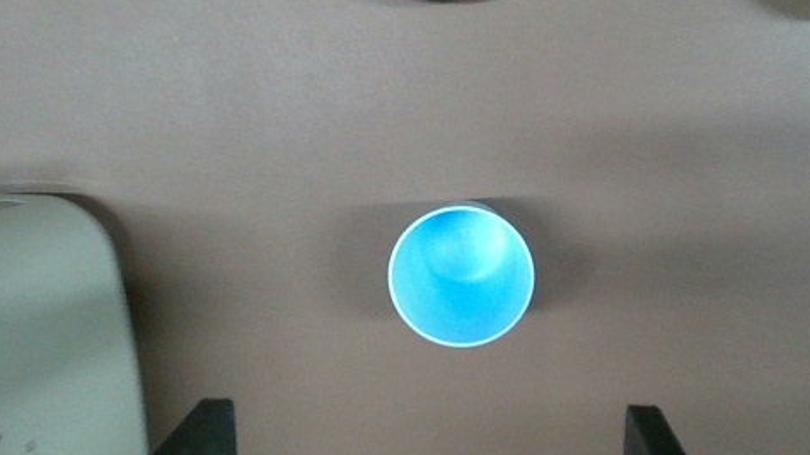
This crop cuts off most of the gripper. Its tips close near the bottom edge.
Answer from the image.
[INFO] gripper advance to level with the upright blue cup at column 462, row 273 (millimeters): 265
[INFO] L/R offset from the jaws to the upright blue cup at column 462, row 273 (millimeters; positive means right): +4
